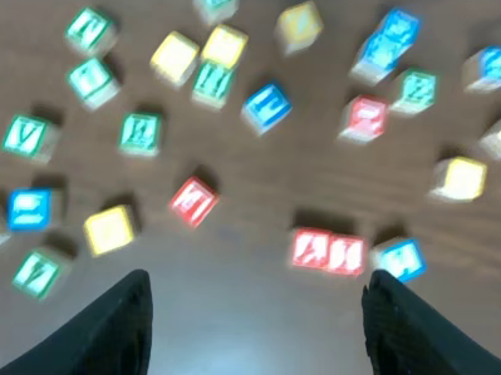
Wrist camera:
Question: Which edge of the image, left or right, should be trimmed inward to remove the green cube at (140,138) while keeping the yellow cube at (222,49)? Answer in JSON.
Answer: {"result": "left"}

Question: If a visual-servo error is the yellow cube at (222,49)'s pixel position minus the green cube at (140,138)'s, does the x part of that error point left or right? Answer in JSON.
Answer: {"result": "right"}

Question: In a coordinate system for this image where y increases upward, would the green cube at (140,138) get a lower y value than the yellow-faced cube at (172,62)? Answer in JSON.
Answer: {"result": "yes"}

